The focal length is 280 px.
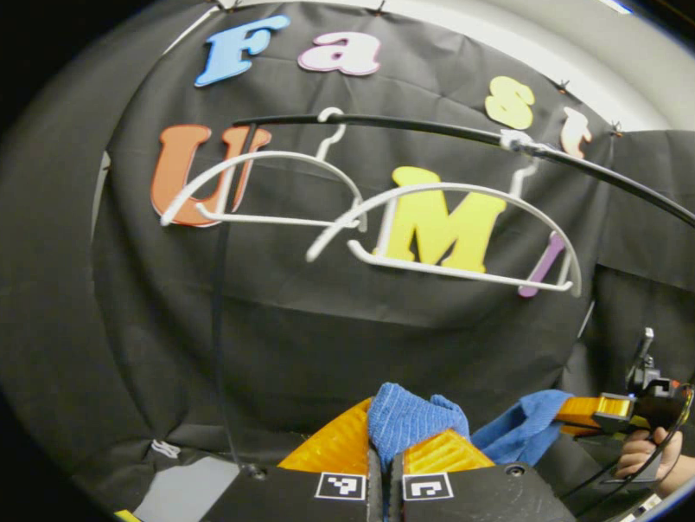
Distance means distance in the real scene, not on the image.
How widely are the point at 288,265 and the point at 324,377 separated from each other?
0.372 metres

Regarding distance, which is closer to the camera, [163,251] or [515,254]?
[163,251]

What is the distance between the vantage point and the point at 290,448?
31.38 inches

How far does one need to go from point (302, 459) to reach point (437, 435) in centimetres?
5.4

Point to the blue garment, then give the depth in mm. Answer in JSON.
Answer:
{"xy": [407, 417], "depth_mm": 100}

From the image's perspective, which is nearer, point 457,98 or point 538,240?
point 457,98

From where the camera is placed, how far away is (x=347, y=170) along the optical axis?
618 mm

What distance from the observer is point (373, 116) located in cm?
29.5

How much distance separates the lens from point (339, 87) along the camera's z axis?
0.575m

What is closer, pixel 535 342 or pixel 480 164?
pixel 480 164

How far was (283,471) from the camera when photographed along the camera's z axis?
60 mm

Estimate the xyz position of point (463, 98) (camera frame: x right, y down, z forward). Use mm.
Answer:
(301, -533, 603)

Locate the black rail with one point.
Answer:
(620, 180)

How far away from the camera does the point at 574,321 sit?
0.777 metres

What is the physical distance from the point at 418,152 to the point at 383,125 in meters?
0.382

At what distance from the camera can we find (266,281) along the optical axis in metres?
0.638

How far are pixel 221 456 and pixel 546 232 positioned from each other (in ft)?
5.168

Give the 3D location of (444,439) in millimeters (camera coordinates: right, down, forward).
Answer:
(36, 80, 82)

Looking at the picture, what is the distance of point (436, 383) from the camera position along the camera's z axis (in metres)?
0.756
